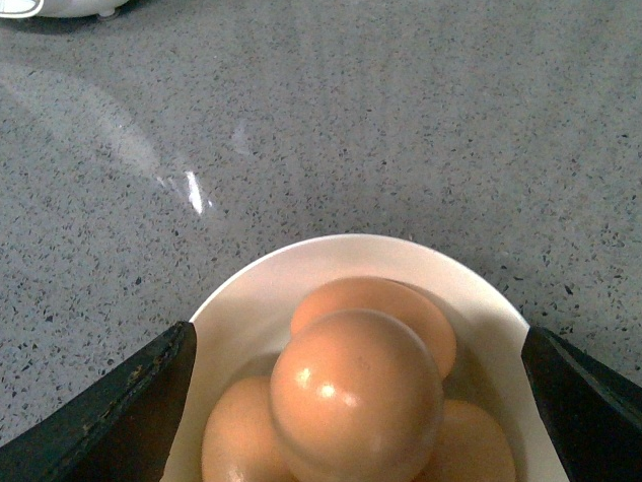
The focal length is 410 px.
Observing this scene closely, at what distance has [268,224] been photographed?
20.5cm

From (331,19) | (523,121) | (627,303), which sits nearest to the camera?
(627,303)

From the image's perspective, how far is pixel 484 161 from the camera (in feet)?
0.71

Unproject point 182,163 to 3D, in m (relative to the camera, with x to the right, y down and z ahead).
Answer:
(-0.081, -0.045, 0.237)

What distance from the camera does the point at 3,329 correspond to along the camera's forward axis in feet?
0.62

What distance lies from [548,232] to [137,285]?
19.7 centimetres

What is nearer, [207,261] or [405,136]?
[207,261]

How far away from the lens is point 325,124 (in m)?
0.24

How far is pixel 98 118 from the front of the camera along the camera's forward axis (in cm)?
26.8

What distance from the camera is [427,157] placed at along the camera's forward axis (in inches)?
8.70

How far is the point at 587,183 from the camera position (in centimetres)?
20.2

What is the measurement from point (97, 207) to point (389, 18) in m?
0.24

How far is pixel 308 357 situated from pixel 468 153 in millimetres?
171

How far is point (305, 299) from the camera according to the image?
0.14 meters

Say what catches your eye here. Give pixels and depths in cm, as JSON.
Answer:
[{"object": "round white bowl", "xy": [240, 303], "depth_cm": 13.8}, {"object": "egg", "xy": [356, 399], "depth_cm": 8.3}]

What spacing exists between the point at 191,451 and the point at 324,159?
157mm

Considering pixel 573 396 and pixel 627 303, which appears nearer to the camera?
pixel 573 396

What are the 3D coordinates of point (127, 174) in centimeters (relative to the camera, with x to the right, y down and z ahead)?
(-11.4, -3.9, 23.6)
